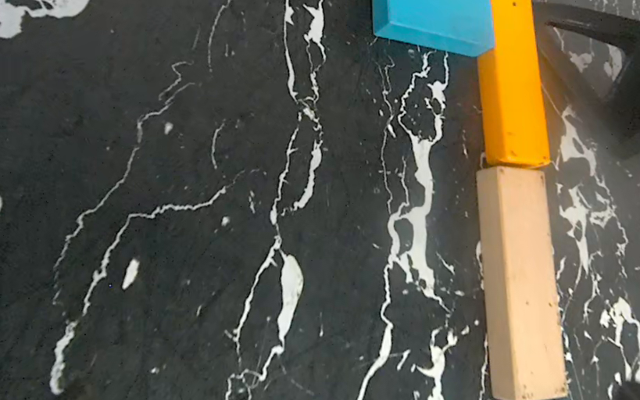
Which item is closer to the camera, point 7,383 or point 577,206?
point 7,383

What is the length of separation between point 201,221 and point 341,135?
64 mm

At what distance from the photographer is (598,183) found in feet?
0.91

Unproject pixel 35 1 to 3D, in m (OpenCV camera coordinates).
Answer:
(-0.092, -0.062, 0.171)

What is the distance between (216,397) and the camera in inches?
7.24

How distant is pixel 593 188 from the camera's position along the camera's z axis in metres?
0.27

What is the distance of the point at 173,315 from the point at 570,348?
0.18 m

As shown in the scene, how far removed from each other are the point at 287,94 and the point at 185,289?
0.08 metres

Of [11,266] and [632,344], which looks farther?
[632,344]

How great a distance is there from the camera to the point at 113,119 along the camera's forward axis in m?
0.18

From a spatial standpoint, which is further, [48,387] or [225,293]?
[225,293]

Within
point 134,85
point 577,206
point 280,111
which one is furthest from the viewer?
point 577,206

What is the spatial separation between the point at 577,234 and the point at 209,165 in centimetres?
18.8

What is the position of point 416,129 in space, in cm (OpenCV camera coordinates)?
(4.3, -3.1, 22.9)

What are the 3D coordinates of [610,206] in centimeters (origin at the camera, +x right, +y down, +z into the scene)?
(15.7, 0.2, 27.7)

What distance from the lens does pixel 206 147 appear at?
0.19 metres

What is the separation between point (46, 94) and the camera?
170 mm

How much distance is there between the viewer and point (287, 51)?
8.16 inches

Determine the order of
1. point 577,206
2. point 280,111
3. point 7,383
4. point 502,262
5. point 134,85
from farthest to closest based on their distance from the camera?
point 577,206, point 502,262, point 280,111, point 134,85, point 7,383

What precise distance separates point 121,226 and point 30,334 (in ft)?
0.12

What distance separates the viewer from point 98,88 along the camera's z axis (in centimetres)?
17.7

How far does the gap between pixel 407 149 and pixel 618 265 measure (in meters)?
0.14

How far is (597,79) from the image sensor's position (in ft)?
0.94
